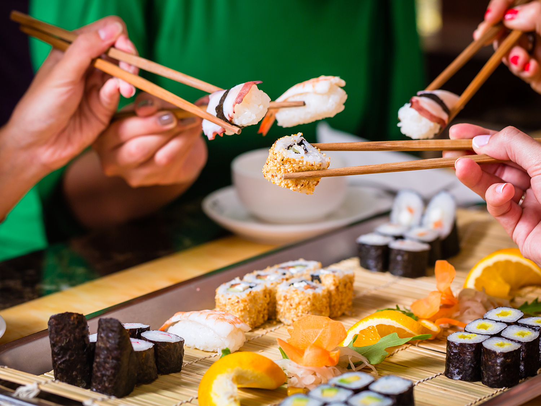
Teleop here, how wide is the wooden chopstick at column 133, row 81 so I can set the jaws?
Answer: 0.7 cm
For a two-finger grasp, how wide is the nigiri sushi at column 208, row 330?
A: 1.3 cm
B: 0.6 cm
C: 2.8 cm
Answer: C
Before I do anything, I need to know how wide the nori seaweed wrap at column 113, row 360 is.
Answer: 2.6 cm
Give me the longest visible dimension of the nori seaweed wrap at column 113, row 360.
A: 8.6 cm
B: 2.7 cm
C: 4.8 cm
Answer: C
